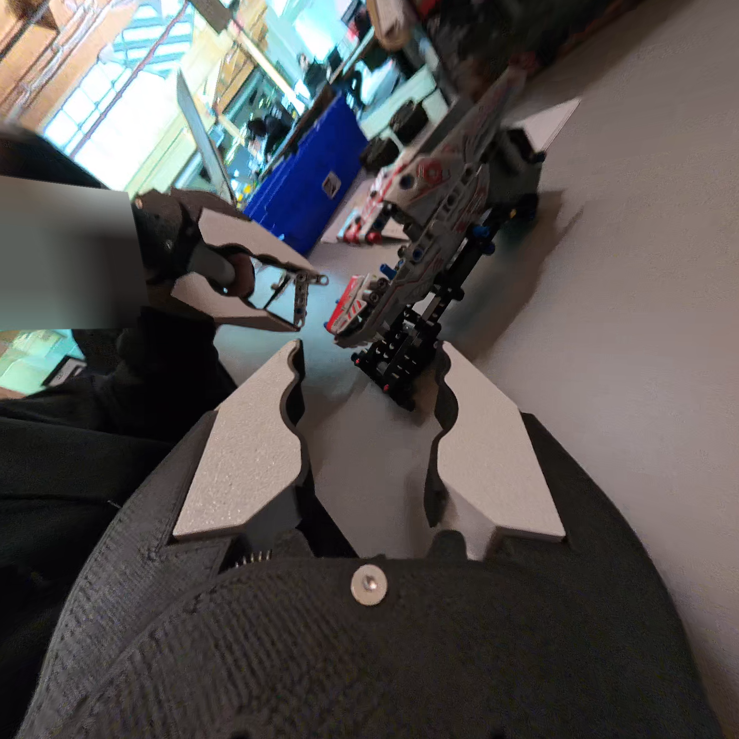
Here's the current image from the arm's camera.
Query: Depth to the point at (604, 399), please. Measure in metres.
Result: I'd say 0.129 metres.
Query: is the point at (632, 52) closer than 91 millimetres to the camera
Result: No
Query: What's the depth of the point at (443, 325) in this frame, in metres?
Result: About 0.221 metres.
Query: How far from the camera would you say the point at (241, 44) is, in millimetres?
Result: Estimated at 3748 millimetres.
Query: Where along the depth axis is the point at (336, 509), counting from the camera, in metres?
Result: Somewhere near 0.206 metres.
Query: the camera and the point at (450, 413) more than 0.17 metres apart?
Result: No
